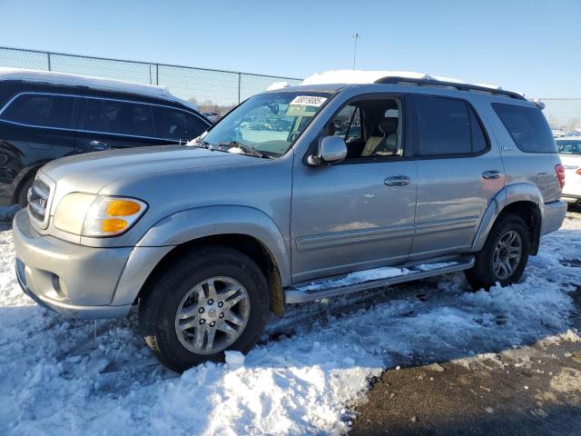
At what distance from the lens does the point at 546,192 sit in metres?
5.00

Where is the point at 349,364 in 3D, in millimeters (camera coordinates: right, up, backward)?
(415, -1024, -3240)

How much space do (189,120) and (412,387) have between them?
5.40m

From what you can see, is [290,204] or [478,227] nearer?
[290,204]

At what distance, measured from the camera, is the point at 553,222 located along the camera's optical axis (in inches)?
204

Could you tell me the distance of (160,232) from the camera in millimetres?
2707

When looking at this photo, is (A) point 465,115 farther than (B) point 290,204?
Yes

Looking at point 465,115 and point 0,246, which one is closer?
point 465,115

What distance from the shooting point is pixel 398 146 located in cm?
392

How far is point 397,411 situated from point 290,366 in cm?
74

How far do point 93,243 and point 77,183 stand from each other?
432mm

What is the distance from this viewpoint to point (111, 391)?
282cm

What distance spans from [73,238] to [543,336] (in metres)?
3.73

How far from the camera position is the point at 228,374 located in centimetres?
295

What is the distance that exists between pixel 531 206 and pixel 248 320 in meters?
3.47

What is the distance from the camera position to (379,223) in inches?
145

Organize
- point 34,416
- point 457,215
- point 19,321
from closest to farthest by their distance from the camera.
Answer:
point 34,416
point 19,321
point 457,215

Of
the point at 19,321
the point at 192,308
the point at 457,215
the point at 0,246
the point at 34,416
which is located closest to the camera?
the point at 34,416

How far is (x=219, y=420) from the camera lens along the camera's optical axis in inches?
101

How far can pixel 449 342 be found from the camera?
3697 millimetres

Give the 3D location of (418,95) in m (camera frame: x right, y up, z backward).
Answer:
(1.13, 1.07, -4.07)

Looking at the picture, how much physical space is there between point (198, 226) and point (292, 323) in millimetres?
1461

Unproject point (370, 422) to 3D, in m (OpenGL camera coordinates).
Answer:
(0.47, -1.19, -2.70)
